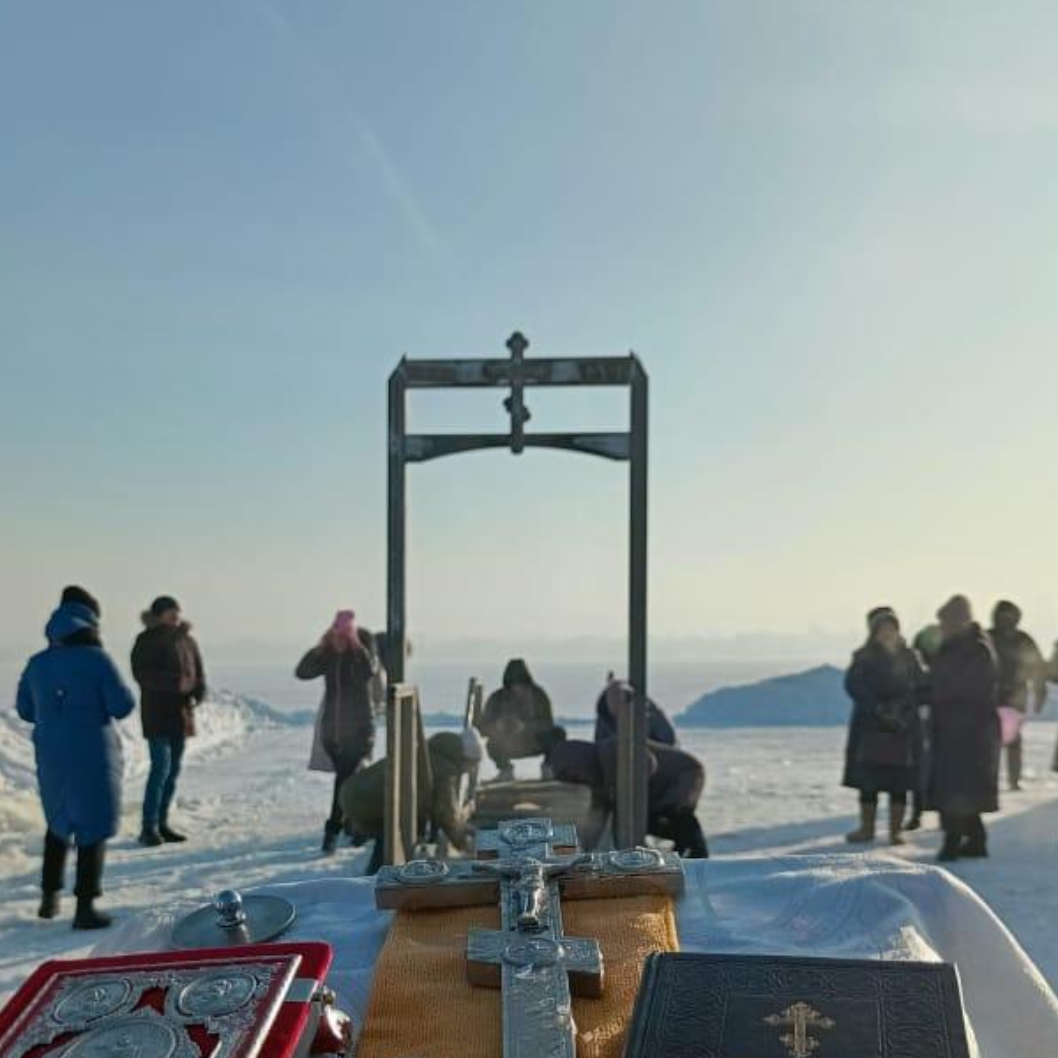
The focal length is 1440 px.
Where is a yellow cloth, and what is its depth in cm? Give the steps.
Location: (477, 1014)
Endpoints: (371, 1002), (627, 1027)
Span in the image = √((627 - 371)² + (1027 - 1002)²) = 257 px
Actual span ≈ 14.9 cm
Depth = focal length · actual span / span in the image = 1440 · 14.9 / 257 = 83.5 cm
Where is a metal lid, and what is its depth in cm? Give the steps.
Location: (235, 919)
Endpoints: (170, 931), (295, 908)
Span in the image = √((295 - 170)² + (931 - 908)²) = 127 px
Actual span ≈ 8.5 cm
Depth = focal length · actual span / span in the image = 1440 · 8.5 / 127 = 96.4 cm
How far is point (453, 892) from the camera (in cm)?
99.3
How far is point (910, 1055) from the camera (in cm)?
65.9
